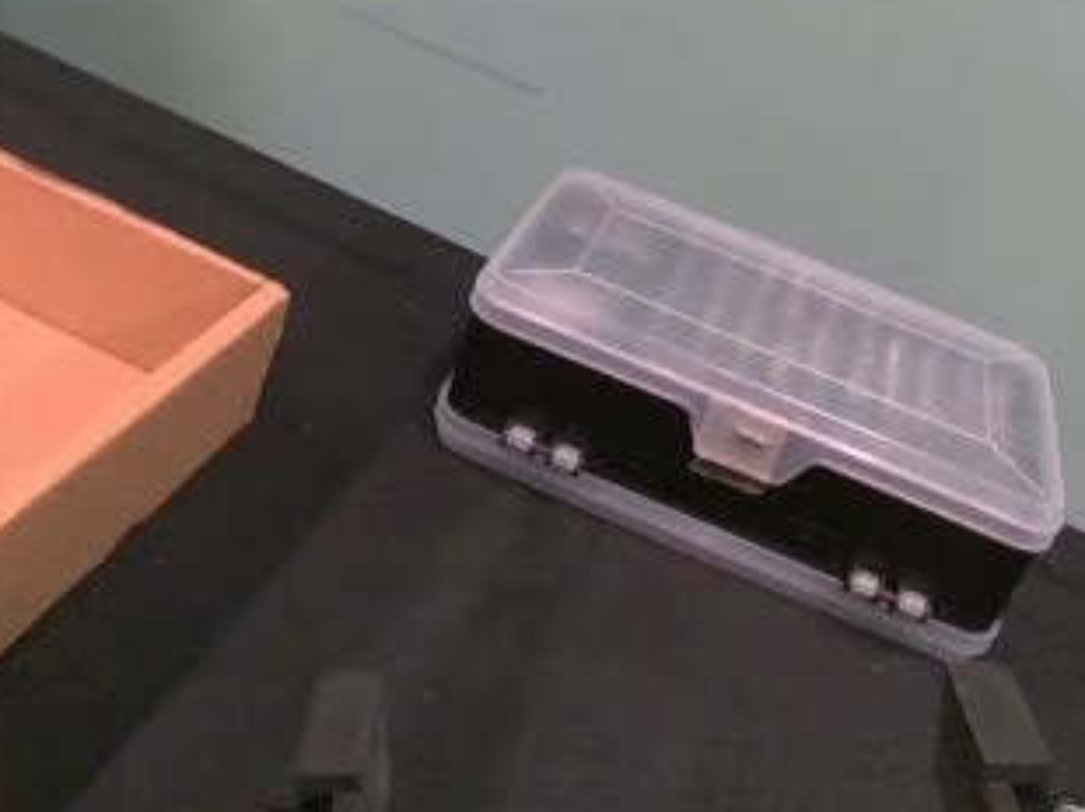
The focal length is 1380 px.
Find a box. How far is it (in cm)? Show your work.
Position in the image: (670, 369)
Edge pixels: (472, 290), (1054, 532)
Apparent size = √((1054 − 472)² + (532 − 290)²) = 630 px
Actual size ≈ 14.9 cm
Distance from the camera = focal length × actual size ÷ apparent size = 1380 × 14.9 ÷ 630 = 32.6 cm
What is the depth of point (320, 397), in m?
0.361
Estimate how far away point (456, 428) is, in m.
0.353
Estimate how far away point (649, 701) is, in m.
0.301
